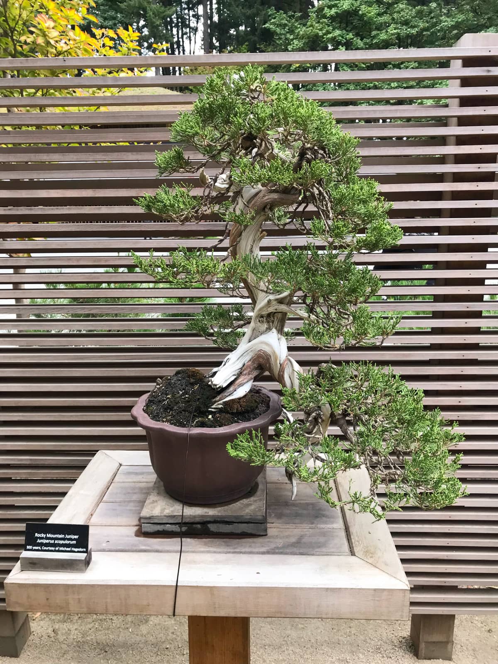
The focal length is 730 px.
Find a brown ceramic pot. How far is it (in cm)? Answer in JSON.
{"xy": [203, 456], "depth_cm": 176.9}
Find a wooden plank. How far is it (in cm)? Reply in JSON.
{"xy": [214, 586], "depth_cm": 162.1}
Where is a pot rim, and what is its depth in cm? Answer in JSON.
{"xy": [208, 430], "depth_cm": 174.2}
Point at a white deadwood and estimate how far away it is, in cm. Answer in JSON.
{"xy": [265, 305], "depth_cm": 186.8}
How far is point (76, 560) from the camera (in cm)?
166.4
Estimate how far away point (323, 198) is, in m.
1.735
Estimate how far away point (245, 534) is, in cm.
179.2
